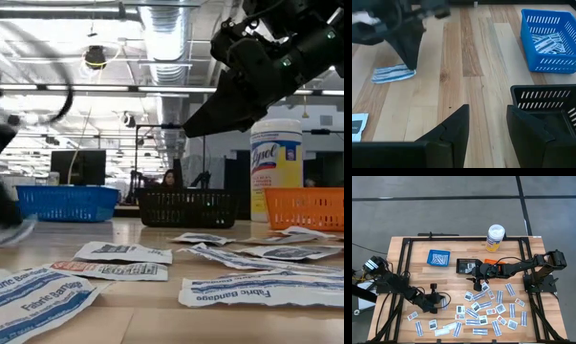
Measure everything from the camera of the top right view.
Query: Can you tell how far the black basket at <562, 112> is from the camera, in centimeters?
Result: Roughly 23.3 cm.
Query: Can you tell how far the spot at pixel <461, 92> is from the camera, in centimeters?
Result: Roughly 26.4 cm.
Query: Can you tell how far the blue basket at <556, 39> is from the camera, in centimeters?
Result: Roughly 32.5 cm.
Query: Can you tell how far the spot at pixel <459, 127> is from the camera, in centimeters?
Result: Roughly 7.0 cm.
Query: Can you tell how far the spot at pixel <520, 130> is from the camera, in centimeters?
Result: Roughly 7.9 cm.
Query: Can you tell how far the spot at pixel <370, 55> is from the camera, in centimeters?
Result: Roughly 32.4 cm.
